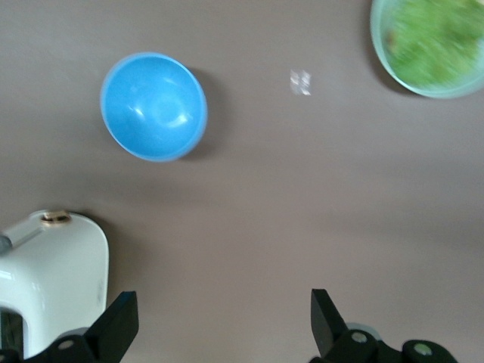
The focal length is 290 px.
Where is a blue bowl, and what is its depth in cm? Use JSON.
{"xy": [153, 102], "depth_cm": 42.4}
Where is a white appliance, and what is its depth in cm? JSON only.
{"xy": [54, 256], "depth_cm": 36.9}
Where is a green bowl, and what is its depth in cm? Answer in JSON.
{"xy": [471, 82], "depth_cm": 39.5}
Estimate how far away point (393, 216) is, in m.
0.471
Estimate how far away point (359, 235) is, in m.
0.480
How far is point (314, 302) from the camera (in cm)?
14.1
